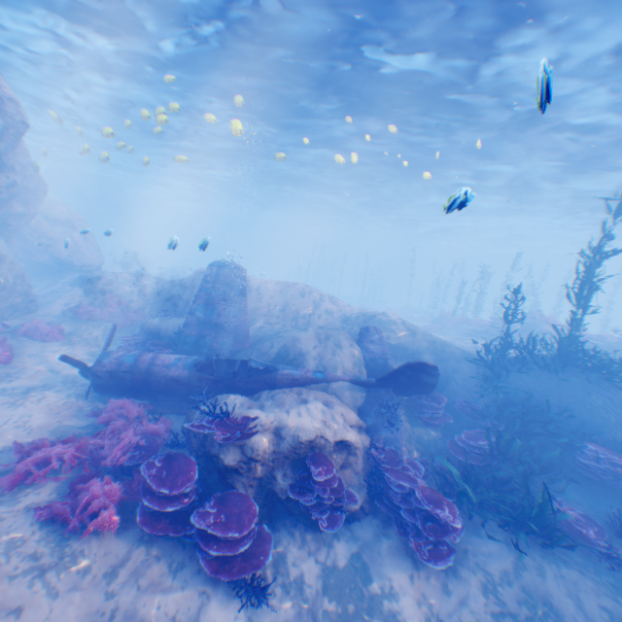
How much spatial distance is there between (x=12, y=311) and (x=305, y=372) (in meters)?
13.7

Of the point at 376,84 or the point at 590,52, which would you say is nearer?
the point at 590,52

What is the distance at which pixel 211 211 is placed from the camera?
67000mm

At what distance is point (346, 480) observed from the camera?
7578mm

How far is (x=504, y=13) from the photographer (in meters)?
9.45

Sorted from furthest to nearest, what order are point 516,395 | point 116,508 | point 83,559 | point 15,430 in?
1. point 516,395
2. point 15,430
3. point 116,508
4. point 83,559

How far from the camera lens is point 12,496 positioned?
5949mm

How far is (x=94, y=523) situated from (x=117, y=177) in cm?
5151

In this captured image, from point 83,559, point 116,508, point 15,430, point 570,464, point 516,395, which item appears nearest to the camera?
point 83,559

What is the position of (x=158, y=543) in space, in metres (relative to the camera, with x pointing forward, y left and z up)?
(5.88, 2.88, -4.40)

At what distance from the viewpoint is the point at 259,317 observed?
49.4 feet

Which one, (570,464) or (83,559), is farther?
(570,464)

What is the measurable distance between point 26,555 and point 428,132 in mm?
21944

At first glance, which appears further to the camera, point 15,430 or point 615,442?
point 615,442

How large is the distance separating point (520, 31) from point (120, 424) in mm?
16744

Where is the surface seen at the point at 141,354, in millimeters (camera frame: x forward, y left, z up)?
(9734, 5308, -1354)

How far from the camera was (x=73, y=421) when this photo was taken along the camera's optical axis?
8508 mm

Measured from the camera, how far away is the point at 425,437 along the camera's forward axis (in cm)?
960

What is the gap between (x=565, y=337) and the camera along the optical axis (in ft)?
35.6

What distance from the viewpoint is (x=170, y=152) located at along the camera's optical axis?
1132 inches

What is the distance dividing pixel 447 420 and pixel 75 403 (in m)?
11.6

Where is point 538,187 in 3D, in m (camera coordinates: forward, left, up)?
(23.44, -17.18, 9.34)

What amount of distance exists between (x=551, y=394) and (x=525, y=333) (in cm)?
1253
